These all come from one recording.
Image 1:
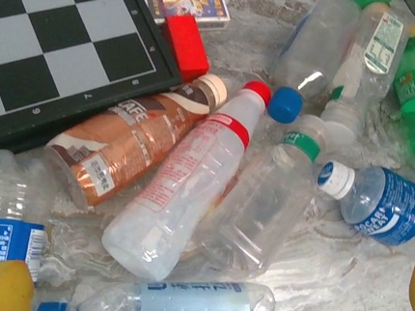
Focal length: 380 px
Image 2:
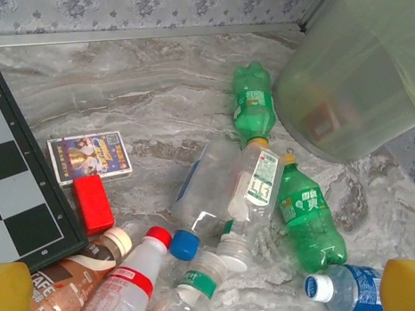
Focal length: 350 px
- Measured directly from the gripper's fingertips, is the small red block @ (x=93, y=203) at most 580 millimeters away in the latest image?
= Yep.
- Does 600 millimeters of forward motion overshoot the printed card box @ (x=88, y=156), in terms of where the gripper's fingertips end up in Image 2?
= Yep.
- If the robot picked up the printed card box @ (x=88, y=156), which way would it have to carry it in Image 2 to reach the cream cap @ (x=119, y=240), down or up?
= down
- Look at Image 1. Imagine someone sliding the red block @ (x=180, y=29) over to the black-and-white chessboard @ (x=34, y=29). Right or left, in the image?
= left
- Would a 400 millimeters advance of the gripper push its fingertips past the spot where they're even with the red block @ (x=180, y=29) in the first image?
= Yep.
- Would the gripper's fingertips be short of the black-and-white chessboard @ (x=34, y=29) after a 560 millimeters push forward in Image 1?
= Nope.
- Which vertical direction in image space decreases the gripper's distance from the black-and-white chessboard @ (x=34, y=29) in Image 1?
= up
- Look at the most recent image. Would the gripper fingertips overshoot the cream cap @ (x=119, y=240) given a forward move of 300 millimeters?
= Yep.
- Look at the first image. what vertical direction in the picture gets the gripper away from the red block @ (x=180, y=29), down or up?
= down
